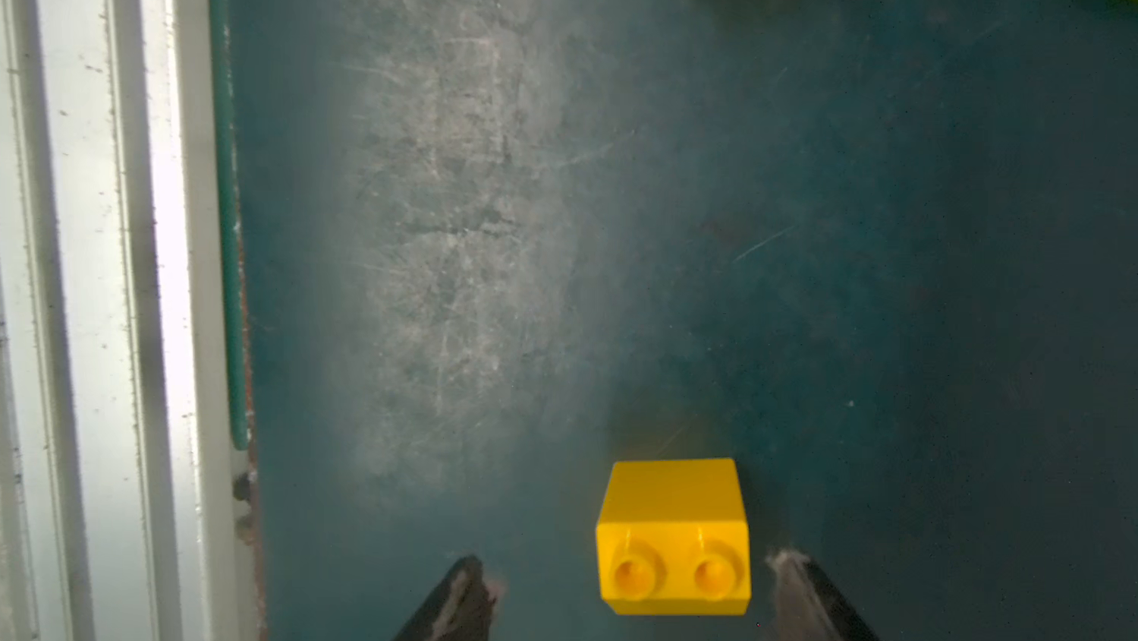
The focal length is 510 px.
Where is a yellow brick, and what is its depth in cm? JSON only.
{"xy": [671, 522], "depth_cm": 10.0}
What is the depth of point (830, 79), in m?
0.120
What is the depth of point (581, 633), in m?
0.141
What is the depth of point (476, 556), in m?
0.141
